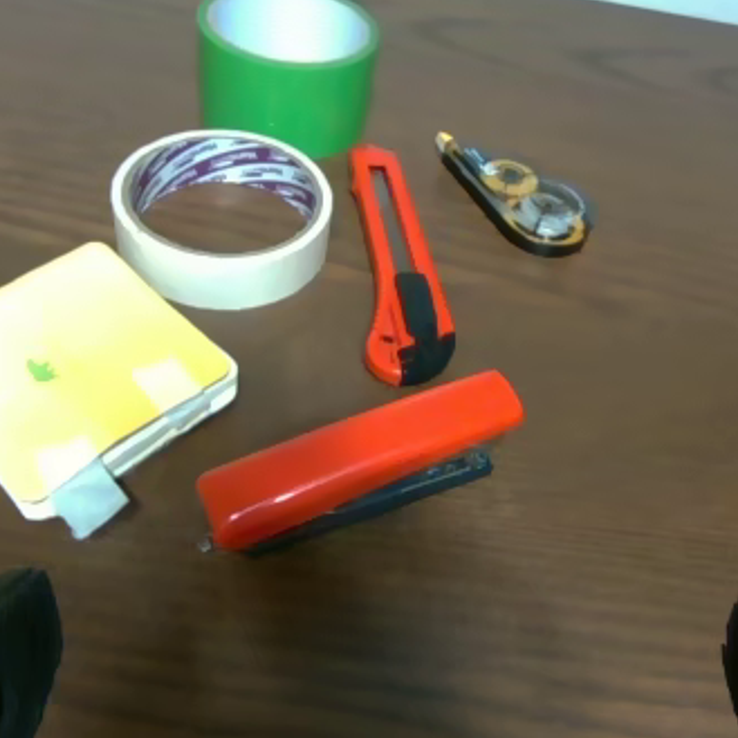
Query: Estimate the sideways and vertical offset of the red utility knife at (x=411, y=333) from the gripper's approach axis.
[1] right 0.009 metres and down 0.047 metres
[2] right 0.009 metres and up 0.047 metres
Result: 1
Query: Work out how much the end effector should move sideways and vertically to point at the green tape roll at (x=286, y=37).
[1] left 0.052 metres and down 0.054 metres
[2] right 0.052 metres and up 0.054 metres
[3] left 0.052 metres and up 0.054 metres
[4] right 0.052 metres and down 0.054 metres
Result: 3
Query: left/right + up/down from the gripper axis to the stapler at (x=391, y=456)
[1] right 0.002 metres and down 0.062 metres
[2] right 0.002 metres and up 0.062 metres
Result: 1
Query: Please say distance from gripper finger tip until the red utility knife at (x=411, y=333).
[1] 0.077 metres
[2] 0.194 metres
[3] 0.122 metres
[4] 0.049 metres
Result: 2
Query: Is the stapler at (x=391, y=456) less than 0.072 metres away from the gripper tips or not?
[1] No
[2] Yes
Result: 1
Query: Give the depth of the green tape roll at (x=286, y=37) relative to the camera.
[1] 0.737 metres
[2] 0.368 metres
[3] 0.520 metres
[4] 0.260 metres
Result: 2
